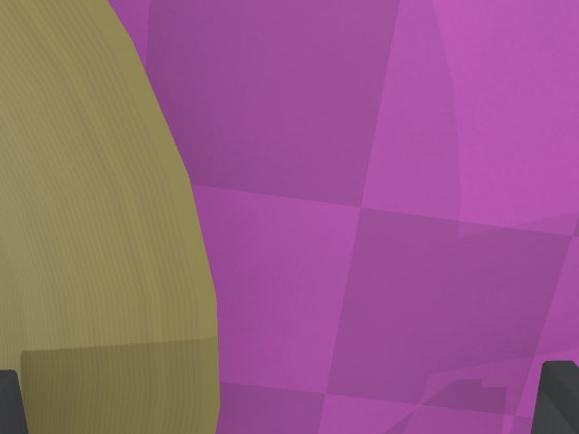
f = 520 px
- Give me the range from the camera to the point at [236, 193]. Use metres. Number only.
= 0.100
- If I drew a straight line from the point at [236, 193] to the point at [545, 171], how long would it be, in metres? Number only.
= 0.059
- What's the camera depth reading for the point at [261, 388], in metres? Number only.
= 0.113
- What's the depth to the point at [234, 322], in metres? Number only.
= 0.109
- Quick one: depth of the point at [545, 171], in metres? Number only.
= 0.099
